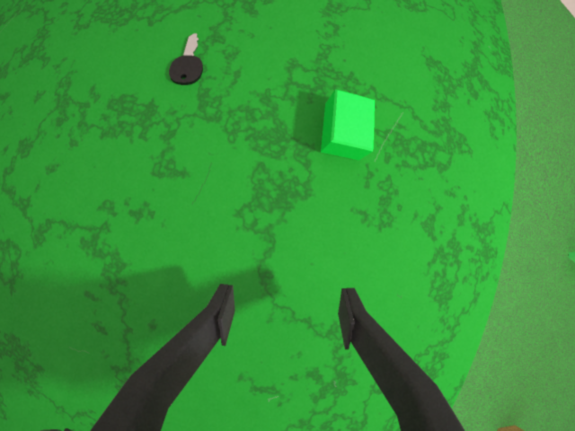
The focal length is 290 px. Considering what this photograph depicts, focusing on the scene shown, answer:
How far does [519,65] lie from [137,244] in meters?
2.373

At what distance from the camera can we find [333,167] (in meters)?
0.173

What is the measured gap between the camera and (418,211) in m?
0.182

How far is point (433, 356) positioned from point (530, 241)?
64.84 inches

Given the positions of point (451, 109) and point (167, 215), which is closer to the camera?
point (167, 215)

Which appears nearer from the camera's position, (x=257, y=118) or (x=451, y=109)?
(x=257, y=118)

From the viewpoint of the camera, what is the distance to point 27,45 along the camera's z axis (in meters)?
0.140

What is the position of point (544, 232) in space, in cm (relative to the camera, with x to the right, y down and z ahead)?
(156.5, 10.0, 126.4)

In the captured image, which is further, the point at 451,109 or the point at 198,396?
the point at 451,109

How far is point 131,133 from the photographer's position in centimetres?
15.3

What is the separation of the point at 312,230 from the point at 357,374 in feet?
0.329

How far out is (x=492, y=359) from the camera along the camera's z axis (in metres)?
1.122

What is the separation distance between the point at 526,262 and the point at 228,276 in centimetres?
174.1

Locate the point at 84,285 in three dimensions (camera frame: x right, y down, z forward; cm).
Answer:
(-12.2, 4.2, 14.0)

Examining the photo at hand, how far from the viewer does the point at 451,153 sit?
0.192 m

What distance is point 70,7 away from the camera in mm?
149

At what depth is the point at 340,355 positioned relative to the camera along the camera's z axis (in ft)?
0.539
